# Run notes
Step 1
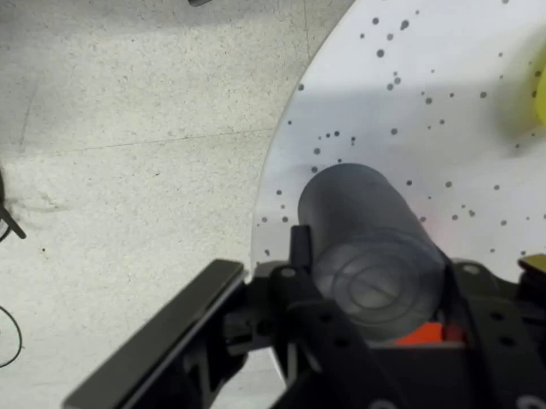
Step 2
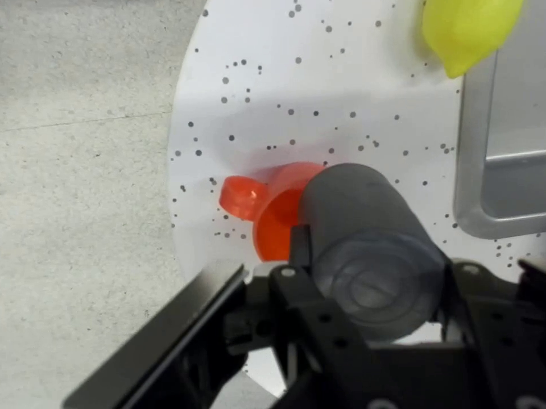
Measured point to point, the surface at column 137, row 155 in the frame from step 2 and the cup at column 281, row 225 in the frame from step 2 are 67 centimeters apart.
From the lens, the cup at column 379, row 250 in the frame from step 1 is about 13 centimeters away.
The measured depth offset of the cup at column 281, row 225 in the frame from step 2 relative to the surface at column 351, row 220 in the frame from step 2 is 6 centimeters.
